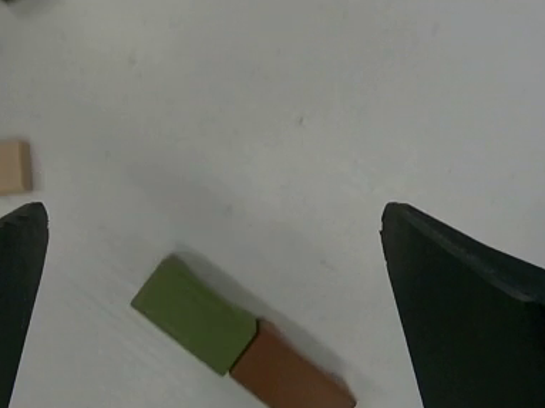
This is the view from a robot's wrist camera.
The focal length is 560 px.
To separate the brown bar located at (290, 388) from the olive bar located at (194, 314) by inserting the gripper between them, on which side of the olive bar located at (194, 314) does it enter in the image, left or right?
Right

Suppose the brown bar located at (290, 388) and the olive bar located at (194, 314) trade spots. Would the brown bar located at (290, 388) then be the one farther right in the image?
No

